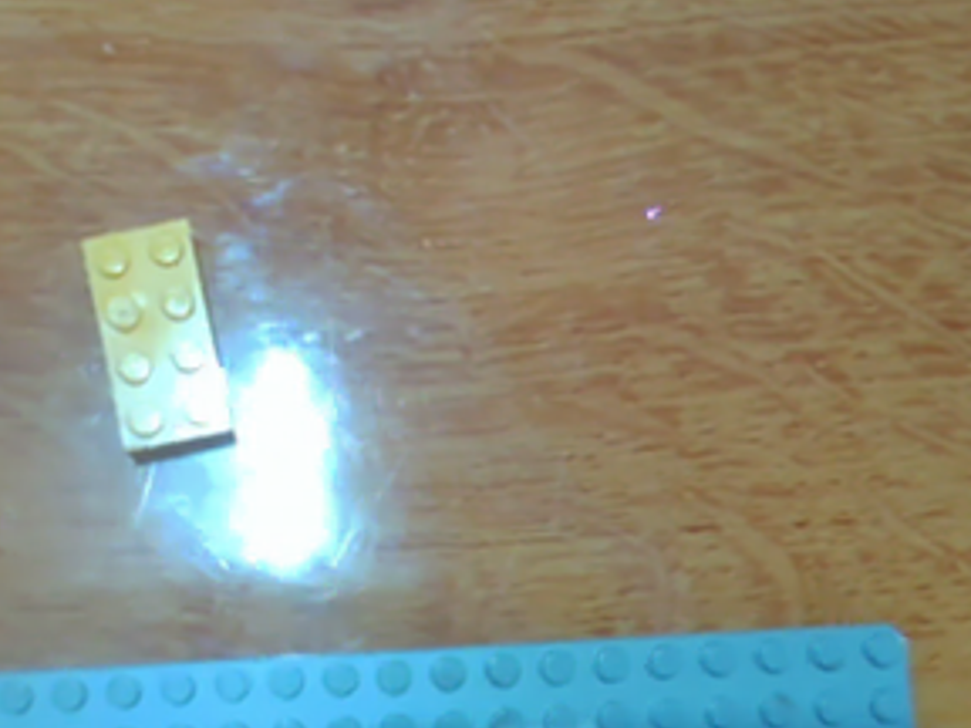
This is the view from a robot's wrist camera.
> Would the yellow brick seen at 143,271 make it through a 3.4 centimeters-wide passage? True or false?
True
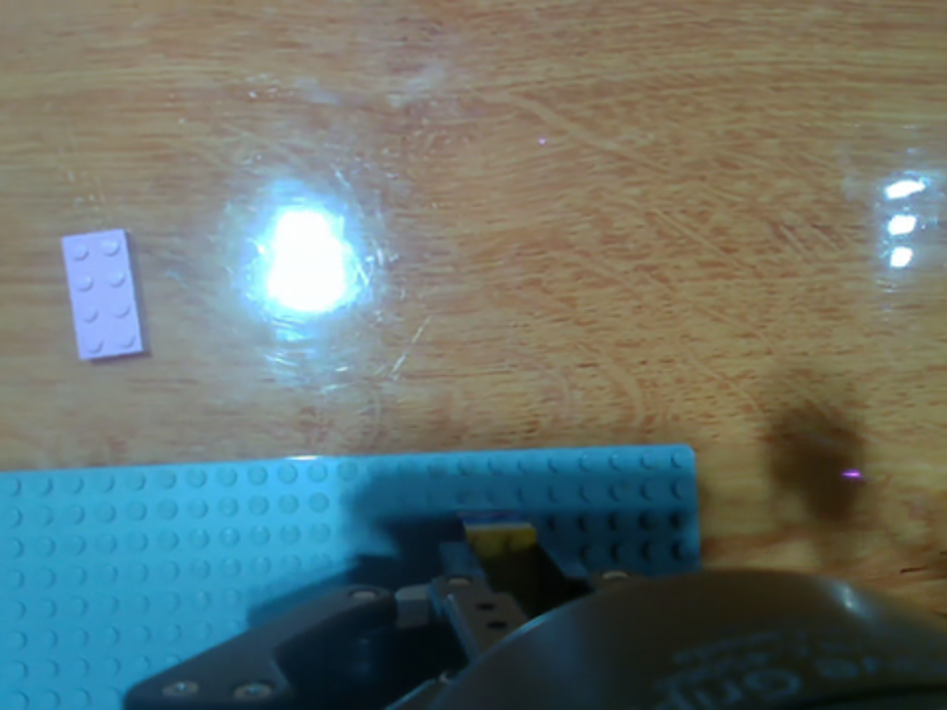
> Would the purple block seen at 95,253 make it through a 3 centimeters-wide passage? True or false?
True
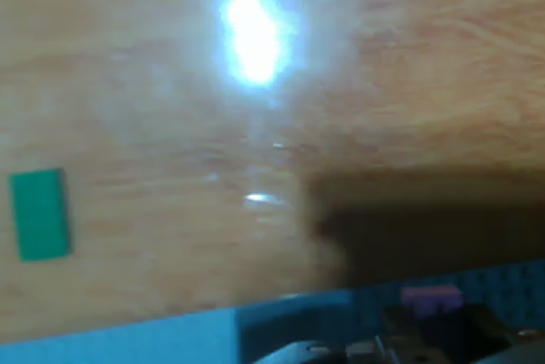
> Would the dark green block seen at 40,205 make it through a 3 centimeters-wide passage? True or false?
True
